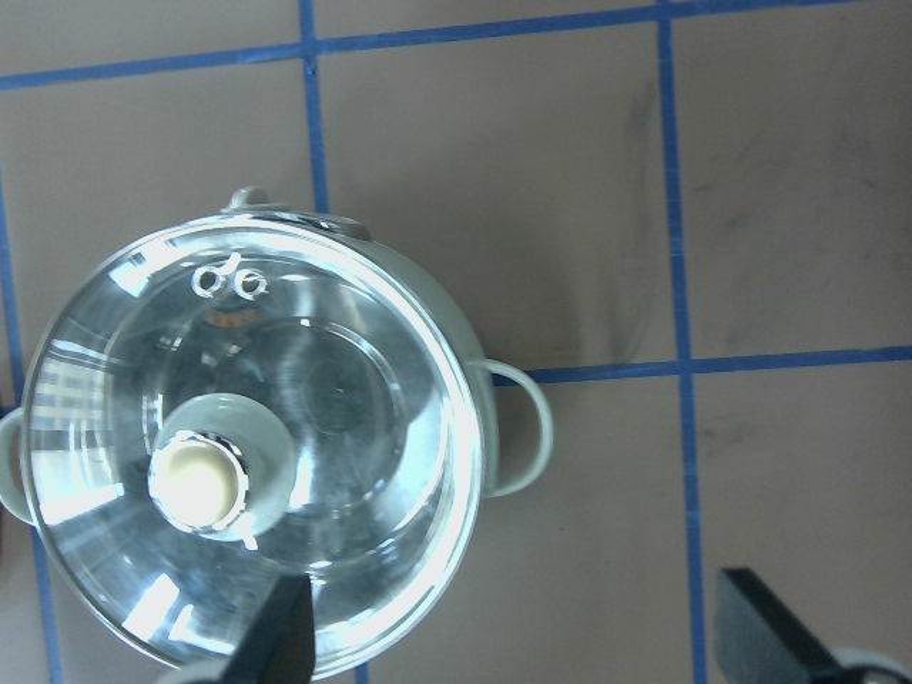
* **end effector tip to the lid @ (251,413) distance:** 184 millimetres
